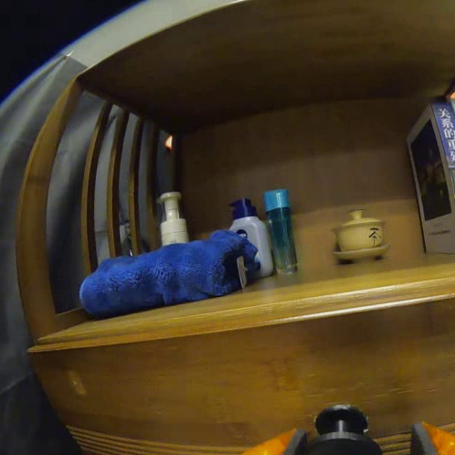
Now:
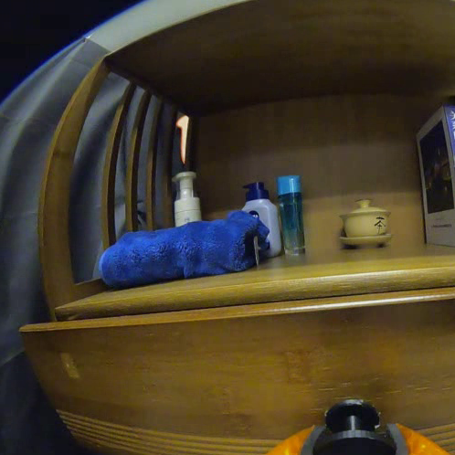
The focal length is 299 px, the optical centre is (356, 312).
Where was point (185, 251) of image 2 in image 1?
[162, 277]
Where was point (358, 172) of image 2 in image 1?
[349, 181]
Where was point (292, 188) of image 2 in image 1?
[280, 203]
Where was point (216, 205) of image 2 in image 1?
[206, 225]
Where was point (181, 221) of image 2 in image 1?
[165, 244]
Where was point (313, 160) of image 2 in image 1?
[302, 172]
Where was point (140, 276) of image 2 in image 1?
[120, 304]
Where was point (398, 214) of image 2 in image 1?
[394, 223]
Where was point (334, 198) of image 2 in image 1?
[326, 211]
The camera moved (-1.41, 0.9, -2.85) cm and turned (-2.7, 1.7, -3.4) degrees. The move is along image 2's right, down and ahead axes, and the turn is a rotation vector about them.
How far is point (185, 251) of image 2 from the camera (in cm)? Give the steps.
Same point in image 1: (162, 277)
Lens distortion: too large to triangulate
Depth ≈ 24.5 cm
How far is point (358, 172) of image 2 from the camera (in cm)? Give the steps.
Same point in image 1: (349, 181)
Lens distortion: too large to triangulate
Depth ≈ 50.3 cm
